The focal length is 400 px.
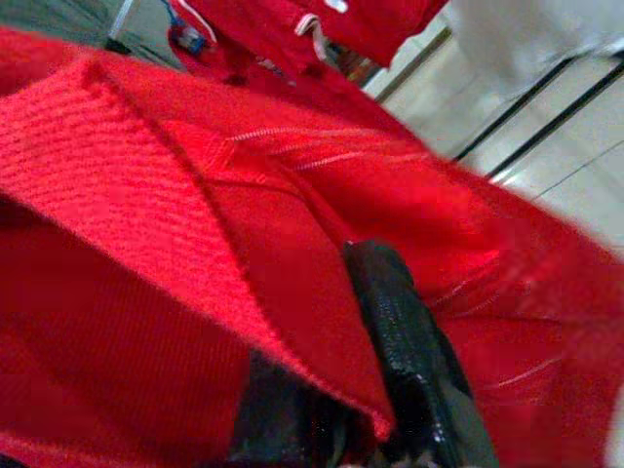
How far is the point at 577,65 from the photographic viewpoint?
933 mm

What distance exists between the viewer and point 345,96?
0.81 m

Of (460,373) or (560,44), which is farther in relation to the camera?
(560,44)

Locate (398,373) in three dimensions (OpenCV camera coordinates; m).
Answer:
(0.014, 0.022, 0.059)

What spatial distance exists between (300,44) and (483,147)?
2.033 feet

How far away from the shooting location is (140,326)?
8.9 centimetres

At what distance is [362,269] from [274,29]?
735 millimetres

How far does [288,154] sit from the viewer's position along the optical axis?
3.68 inches

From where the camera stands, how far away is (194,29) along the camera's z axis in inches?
31.97

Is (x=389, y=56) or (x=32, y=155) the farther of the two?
(x=389, y=56)

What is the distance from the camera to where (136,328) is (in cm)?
8.9

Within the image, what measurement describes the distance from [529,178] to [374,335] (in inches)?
39.38

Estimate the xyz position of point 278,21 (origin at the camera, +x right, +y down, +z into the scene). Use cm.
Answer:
(-5.2, -36.7, 68.5)

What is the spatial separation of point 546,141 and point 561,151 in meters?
0.05

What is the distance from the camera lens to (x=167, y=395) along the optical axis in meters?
0.08

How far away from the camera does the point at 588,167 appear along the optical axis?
32.44 inches

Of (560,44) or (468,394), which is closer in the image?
(468,394)

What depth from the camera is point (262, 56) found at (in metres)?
0.77

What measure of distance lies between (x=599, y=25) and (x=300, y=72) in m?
0.66

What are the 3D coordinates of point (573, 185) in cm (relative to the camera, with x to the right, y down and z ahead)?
(57.4, -9.6, 83.2)

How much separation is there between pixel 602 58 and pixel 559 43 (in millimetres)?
99
